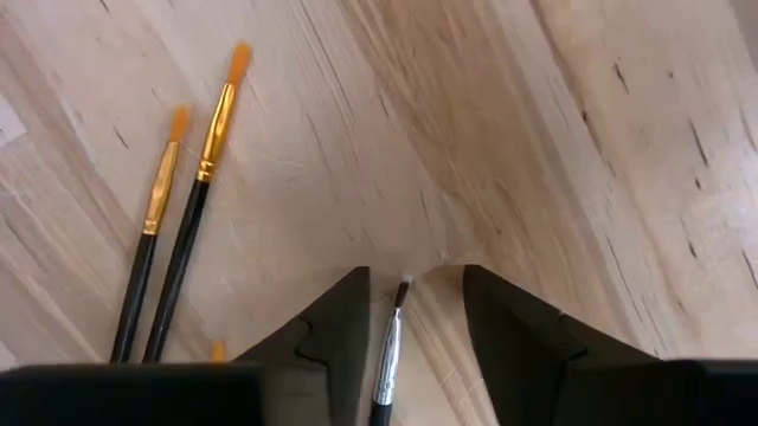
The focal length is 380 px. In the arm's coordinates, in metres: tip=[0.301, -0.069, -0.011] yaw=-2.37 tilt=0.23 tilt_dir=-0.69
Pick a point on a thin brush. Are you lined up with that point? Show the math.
Thin brush: at (390, 356)
Going straight down, the gripper lands at: (422, 272)
Offset right in the picture ≈ -0.010 m
Offset up in the picture ≈ -0.026 m
Picture right, in the arm's axes = (cos(yaw), sin(yaw)) = (cos(-2.37), sin(-2.37)) = (-0.717, -0.697)
Picture up, in the arm's axes = (-sin(yaw), cos(yaw)) = (0.697, -0.717)
Move = offset right × picture right + offset up × picture up = -0.010 × (-0.717, -0.697) + (-0.026) × (0.697, -0.717) = (-0.011, 0.026) m
New position = tip + move = (0.301, -0.069) + (-0.011, 0.026) = (0.290, -0.043) m
Distance to move = √((-0.011)² + 0.026²) = 0.028 m
Lined up (within 0.02 m)? 0.028 ≥ 0.02, so no
